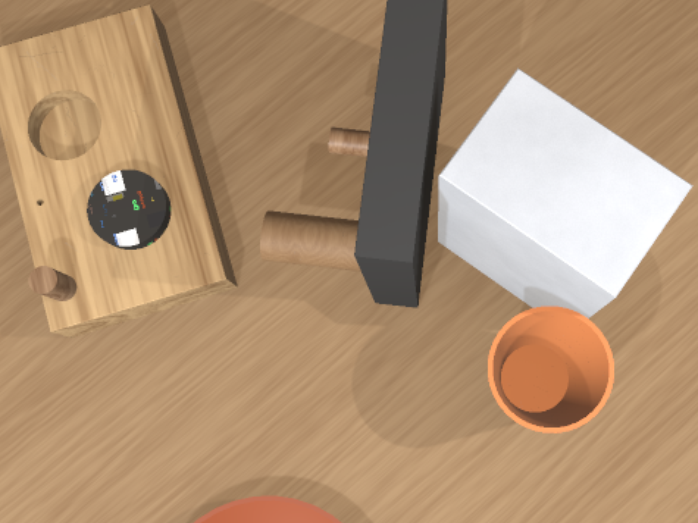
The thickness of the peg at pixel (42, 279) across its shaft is 1.7cm.
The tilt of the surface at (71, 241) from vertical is 90°.
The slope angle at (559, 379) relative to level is 1°.
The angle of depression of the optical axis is 78°.
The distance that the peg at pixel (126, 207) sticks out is 1.2cm.
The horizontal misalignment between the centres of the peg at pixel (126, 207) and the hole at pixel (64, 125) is 7.6cm.
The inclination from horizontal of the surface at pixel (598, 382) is 83°.
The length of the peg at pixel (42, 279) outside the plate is 3.2cm.
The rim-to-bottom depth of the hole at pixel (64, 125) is 1.9cm.
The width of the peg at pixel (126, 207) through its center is 5.1cm.
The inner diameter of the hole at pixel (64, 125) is 4.9cm.
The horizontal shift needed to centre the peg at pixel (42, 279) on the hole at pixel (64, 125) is 11.0cm.
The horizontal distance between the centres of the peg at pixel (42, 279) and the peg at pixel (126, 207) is 6.6cm.
